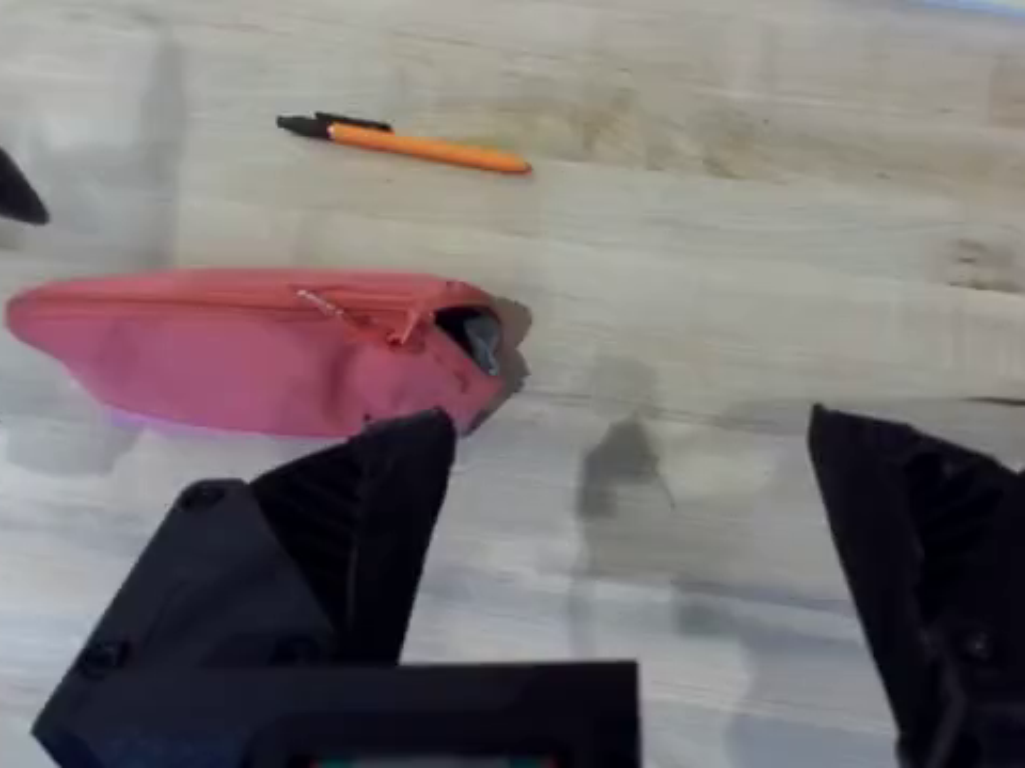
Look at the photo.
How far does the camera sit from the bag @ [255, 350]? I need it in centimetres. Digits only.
35.9

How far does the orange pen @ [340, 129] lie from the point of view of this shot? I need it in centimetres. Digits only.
43.8

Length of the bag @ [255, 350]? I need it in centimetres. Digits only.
21.5

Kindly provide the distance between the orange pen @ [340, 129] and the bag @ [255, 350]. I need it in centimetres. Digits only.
15.0

